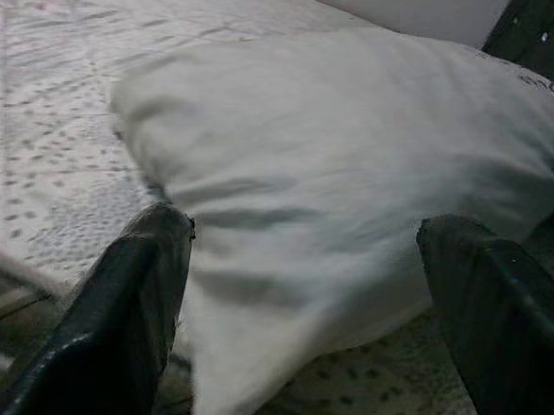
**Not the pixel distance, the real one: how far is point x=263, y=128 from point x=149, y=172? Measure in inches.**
The real-world distance between point x=263, y=128 and point x=149, y=172 is approximately 5.4in.

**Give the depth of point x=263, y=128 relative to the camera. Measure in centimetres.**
Point x=263, y=128 appears at a camera distance of 26.0cm.

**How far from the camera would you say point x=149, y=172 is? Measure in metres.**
The depth of point x=149, y=172 is 0.346m.

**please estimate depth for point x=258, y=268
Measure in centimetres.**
The range from the camera to point x=258, y=268 is 21.8cm.

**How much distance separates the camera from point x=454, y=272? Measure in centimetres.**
Relative to the camera, point x=454, y=272 sits at a depth of 8.5cm.

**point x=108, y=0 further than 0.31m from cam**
Yes.

